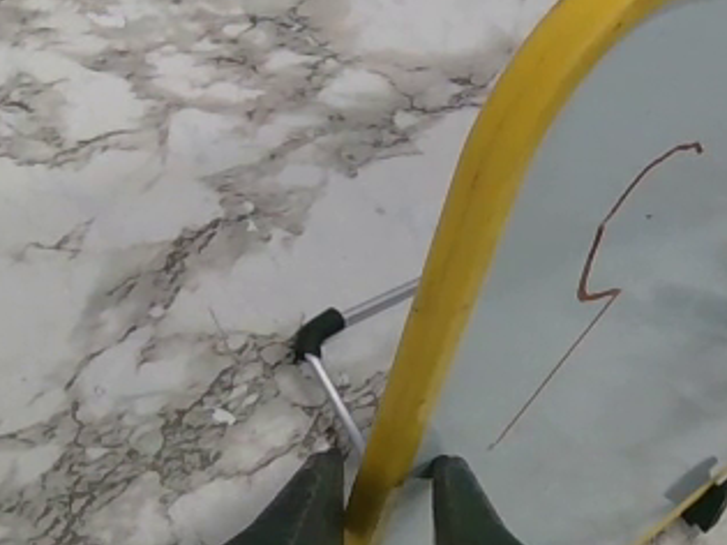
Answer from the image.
Q1. Less than 300 mm from the camera: is that where point [375, 222] is?
A1. No.

Q2. Say the depth of point [331, 49]. Give it in millimetres.
A2. 456

Q3. Checking: how far is point [72, 10] from my camera right now (millimetres)?
A3. 397

Q4. Tell me how far into the scene point [693, 199] sits, measured from the camera. Give it in millimetres.
A4. 145

Q5. Determine whether point [188, 541] or point [430, 449] is closer to the camera.
A5. point [430, 449]

Q6. Give me the direct distance from point [331, 49] to point [188, 541]. Give it in millimetres.
A6. 251

Q7. Point [38, 294] is how far from the camera (millimetres)?
A7. 333

Q8. What is the distance between point [430, 449] and point [38, 294], measured point to point (millimetres)?
A8. 232

